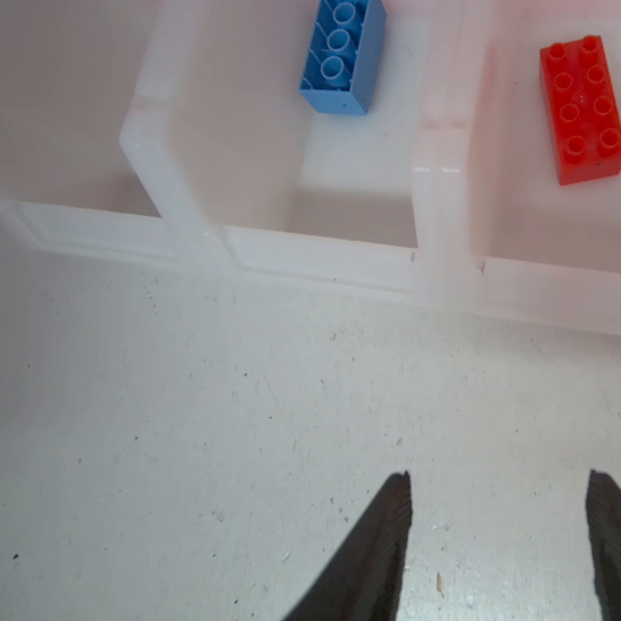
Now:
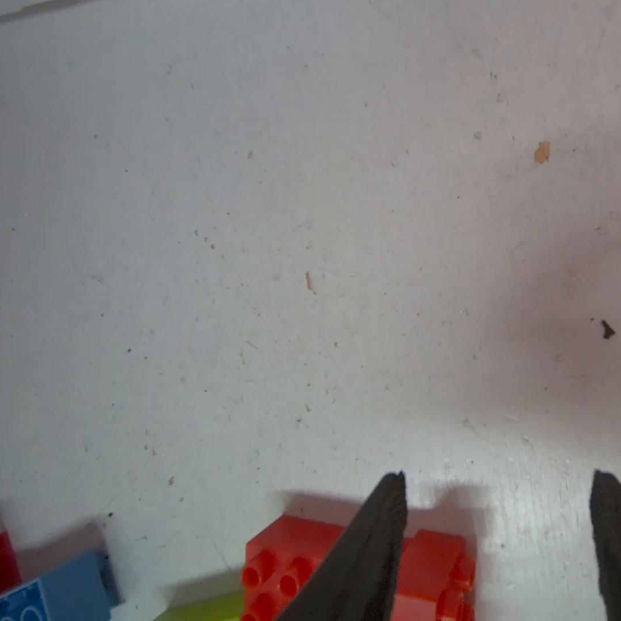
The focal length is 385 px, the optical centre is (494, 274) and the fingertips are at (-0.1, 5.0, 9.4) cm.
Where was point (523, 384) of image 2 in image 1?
out of view
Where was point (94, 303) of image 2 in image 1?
[210, 542]
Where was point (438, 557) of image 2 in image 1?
out of view
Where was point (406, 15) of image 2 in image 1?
[562, 363]
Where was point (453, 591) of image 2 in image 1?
out of view
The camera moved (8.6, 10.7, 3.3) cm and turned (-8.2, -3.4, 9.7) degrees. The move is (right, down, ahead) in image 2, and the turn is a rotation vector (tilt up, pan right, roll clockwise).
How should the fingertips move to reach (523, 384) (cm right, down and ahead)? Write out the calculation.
Match in image 1: out of view, so can't triangulate
Estimated depth ≈ 14.5 cm
Right of the camera ≈ 1.1 cm
Down from the camera ≈ 3.9 cm
Offset = (right, down, depth) - fingertips = (1.1, 3.9, 14.5) - (-0.1, 5.0, 9.4) = (1.2, -1.1, 5.1) cm
Between the fingers? no
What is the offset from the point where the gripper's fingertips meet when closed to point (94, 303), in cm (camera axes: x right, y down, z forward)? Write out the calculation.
Match in image 1: (210, 542)
Lens distortion: small
Corrected for the turn = (210, 542) rotated by (8.2, 3.4, -9.7) degrees = (304, 495)
Parallax in x = 304 - 94 = 210 px
Pixels from centre = 304 - 494 = -190 px
Depth = (focal length · move right - pixels from centre · move ahead) / parallax = (385 · 8.6 - (-190) · 3.3) / 210 = (3311 - (-627)) / 210 = 3938 / 210 = 18.8 cm
Right of the camera = (x - centre x) · depth / focal length = (94 - 494) · 18.8 / 385 = -19.5 cm
Down from the camera = (y - centre y) · depth / focal length = (303 - 274) · 18.8 / 385 = 1.4 cm
Offset = (right, down, depth) - fingertips = (-19.5, 1.4, 18.8) - (-0.1, 5.0, 9.4) = (-19.4, -3.6, 9.4) cm
Between the fingers? no
